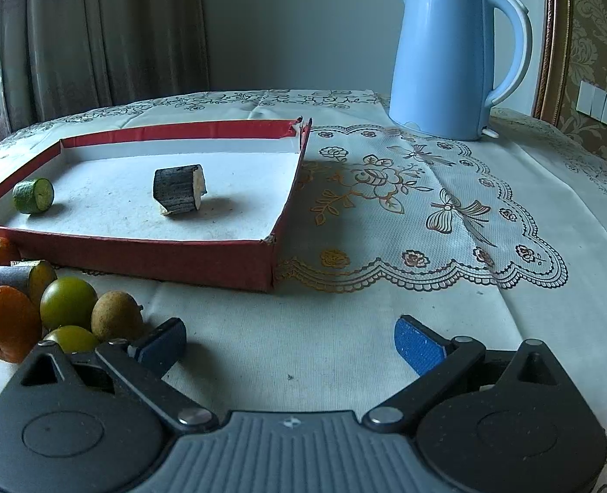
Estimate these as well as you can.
From the camera's point of view, which is nearer: the surface at x=158, y=233 or the surface at x=264, y=195?
The surface at x=158, y=233.
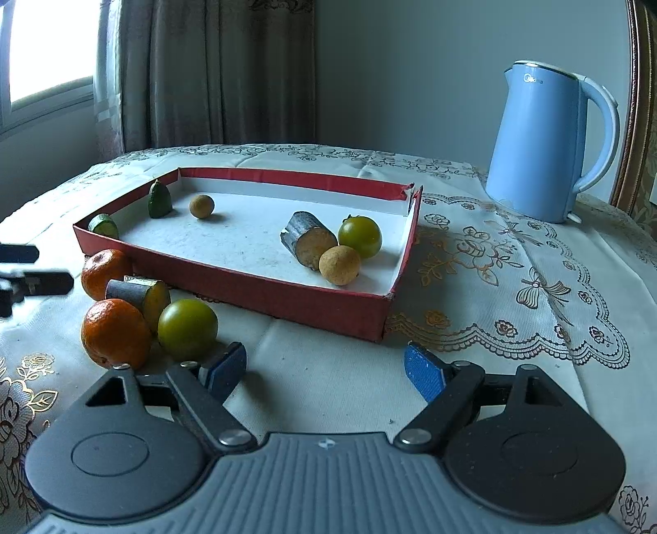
From the camera's point of view, which is nearer: the surface at x=293, y=26 or the surface at x=402, y=419?
The surface at x=402, y=419.
